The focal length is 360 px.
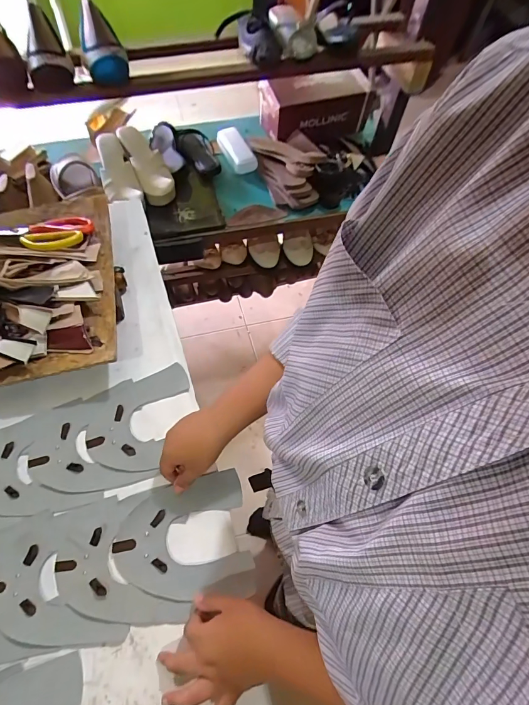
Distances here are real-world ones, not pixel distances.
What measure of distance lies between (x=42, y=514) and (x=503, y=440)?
0.499 m

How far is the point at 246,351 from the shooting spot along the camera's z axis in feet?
4.914

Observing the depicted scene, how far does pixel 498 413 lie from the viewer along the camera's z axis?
15.0cm

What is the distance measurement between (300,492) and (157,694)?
30.3 centimetres

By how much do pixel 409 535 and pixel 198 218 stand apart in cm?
92.4

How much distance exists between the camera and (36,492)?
43.6 centimetres

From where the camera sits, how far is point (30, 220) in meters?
0.656

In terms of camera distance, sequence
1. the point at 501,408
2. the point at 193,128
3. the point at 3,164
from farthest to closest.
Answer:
the point at 193,128, the point at 3,164, the point at 501,408

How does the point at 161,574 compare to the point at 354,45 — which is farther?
the point at 354,45

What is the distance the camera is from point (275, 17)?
0.875 metres

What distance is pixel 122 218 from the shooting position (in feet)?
2.412

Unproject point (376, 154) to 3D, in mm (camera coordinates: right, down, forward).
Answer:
(307, -536, 1118)

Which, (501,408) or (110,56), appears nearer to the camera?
(501,408)

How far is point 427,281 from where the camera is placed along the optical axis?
0.190m

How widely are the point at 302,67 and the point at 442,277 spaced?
830 millimetres

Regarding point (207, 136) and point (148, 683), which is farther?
point (207, 136)

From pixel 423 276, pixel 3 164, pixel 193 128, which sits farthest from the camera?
pixel 193 128

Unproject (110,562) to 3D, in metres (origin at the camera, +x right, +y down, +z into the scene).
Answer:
(-0.187, 0.256, 0.396)

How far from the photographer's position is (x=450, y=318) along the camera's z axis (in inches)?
7.07

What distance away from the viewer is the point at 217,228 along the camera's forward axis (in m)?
0.952

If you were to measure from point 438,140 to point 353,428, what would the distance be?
0.154 metres

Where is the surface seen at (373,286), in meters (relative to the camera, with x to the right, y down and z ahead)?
(0.060, -0.034, 0.212)
